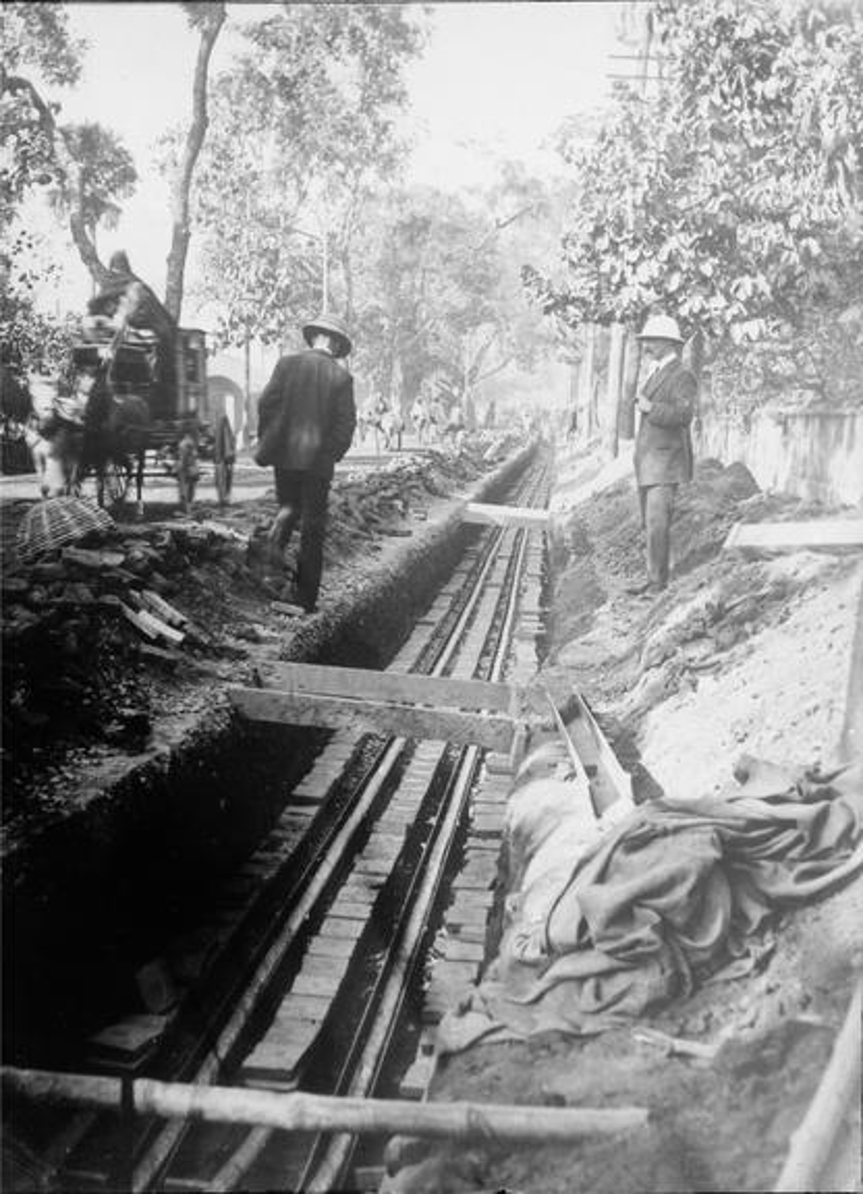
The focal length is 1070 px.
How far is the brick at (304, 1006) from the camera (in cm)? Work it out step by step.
Opposite edges: (280, 1005), (329, 1010)
Physical size ≈ 18.1 cm
Size in the image = √((329 − 280)² + (1010 − 1005)²) = 49 px
Depth = focal length × physical size ÷ size in the image = 1070 × 18.1 ÷ 49 = 395.2 cm
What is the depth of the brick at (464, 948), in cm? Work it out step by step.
Opposite edges: (444, 949), (484, 951)
Physical size ≈ 16.7 cm
Size in the image = √((484 − 444)² + (951 − 949)²) = 40 px
Depth = focal length × physical size ÷ size in the image = 1070 × 16.7 ÷ 40 = 446.7 cm
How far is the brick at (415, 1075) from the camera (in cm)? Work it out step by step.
Opposite edges: (430, 1055), (407, 1098)
Physical size ≈ 16.6 cm
Size in the image = √((430 − 407)² + (1098 − 1055)²) = 49 px
Depth = focal length × physical size ÷ size in the image = 1070 × 16.6 ÷ 49 = 362.5 cm
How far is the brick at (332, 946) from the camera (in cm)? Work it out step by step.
Opposite edges: (309, 945), (355, 948)
Physical size ≈ 19.1 cm
Size in the image = √((355 − 309)² + (948 − 945)²) = 46 px
Depth = focal length × physical size ÷ size in the image = 1070 × 19.1 ÷ 46 = 444.3 cm
